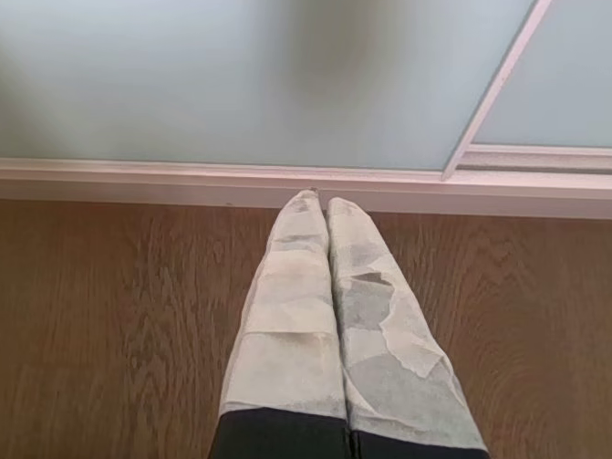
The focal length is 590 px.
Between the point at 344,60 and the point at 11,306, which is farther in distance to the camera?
the point at 11,306

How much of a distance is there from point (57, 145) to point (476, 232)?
54.7 cm

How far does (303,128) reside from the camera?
657mm

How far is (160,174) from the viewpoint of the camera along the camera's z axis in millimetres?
738

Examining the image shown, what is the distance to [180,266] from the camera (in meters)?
0.757

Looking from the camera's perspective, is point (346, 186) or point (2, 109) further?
point (346, 186)

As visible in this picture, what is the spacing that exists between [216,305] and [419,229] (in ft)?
0.940

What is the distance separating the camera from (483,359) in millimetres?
740

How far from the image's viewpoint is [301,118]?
2.092 ft

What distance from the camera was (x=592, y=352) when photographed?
755 millimetres

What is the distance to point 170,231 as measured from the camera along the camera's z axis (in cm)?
77.5

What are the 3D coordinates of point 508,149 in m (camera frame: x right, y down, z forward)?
(0.247, -0.098, 0.743)

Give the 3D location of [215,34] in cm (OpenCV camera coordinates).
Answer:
(-8.1, -17.2, 52.0)

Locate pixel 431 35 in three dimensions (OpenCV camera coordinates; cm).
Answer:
(10.8, -16.9, 52.5)

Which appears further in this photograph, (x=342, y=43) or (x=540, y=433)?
(x=540, y=433)

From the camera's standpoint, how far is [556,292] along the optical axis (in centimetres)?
78.0

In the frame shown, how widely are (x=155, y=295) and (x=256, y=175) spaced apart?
0.200m

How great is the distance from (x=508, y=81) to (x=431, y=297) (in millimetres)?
281

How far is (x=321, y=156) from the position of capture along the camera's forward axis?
0.715 m

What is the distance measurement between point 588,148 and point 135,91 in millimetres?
542

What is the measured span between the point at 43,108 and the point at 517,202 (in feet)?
1.933
